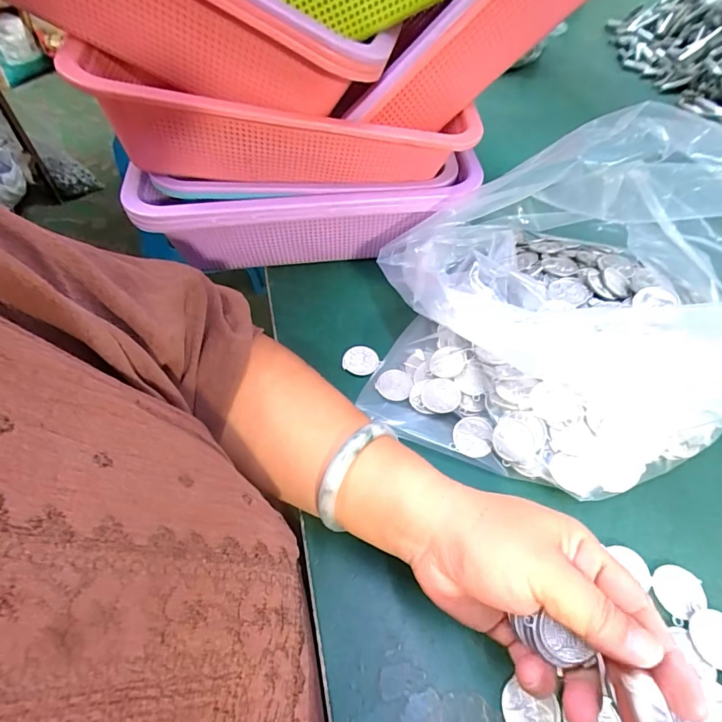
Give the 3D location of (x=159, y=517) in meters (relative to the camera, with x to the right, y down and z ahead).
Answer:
(-0.078, 0.060, 0.166)

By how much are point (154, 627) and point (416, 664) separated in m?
0.157

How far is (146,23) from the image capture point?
25.9 centimetres

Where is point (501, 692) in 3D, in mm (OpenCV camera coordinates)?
(76, 179, 231)

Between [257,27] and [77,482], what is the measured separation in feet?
0.818

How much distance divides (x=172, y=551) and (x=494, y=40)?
375 mm

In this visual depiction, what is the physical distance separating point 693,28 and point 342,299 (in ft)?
2.799

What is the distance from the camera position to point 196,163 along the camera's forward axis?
0.333 m

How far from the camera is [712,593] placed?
0.857ft

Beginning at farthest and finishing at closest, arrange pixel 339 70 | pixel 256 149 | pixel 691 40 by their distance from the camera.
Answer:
pixel 691 40, pixel 256 149, pixel 339 70

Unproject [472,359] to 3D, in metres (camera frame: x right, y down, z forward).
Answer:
(0.088, -0.001, 0.337)

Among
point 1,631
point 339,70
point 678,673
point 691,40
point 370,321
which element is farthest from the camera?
point 691,40

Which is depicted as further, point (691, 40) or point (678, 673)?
point (691, 40)

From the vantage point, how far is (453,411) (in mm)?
321

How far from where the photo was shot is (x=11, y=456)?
5.49 inches

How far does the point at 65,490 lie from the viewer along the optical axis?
0.147 m

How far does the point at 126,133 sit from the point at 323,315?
0.648 feet

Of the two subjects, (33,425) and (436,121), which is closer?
(33,425)

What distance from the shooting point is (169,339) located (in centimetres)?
22.4

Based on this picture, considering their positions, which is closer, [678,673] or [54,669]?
[54,669]

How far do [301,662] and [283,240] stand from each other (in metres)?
0.307

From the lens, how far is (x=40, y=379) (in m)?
0.155

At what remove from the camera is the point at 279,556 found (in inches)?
7.88
